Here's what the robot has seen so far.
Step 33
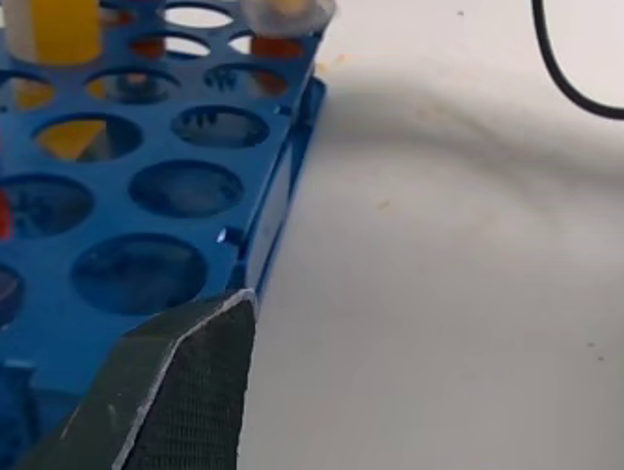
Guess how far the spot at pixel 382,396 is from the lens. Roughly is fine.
About 20 centimetres.

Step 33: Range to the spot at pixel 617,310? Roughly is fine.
About 24 centimetres.

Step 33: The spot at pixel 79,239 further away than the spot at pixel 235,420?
Yes.

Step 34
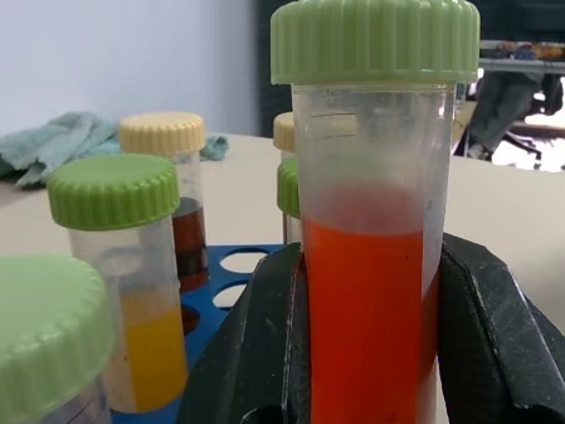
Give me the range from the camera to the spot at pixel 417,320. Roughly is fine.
About 8 centimetres.

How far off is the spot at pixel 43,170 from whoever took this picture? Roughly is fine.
About 53 centimetres.

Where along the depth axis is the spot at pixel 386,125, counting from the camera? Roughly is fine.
About 7 centimetres.

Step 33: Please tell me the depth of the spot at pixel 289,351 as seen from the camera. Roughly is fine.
About 22 centimetres.

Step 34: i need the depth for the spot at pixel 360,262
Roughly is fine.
About 8 centimetres.

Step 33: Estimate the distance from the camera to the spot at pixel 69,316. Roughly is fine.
About 16 centimetres.

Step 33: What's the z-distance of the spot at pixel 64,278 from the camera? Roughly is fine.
About 17 centimetres.

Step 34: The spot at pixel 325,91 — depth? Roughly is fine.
About 8 centimetres.

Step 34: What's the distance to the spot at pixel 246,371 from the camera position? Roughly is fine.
About 6 centimetres.

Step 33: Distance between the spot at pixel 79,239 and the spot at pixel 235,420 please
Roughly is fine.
About 10 centimetres.

